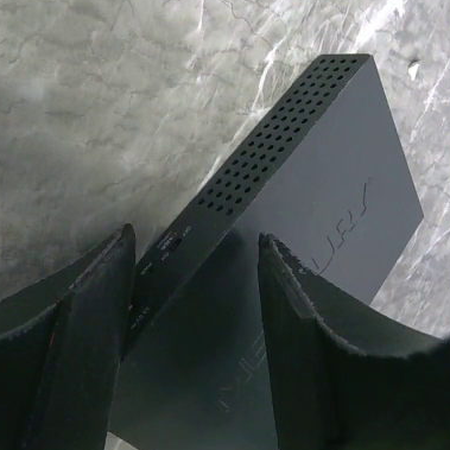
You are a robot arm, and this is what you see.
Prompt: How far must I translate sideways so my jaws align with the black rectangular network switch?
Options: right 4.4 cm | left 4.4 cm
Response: right 4.4 cm

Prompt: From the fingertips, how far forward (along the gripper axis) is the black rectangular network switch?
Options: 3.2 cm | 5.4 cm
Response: 3.2 cm

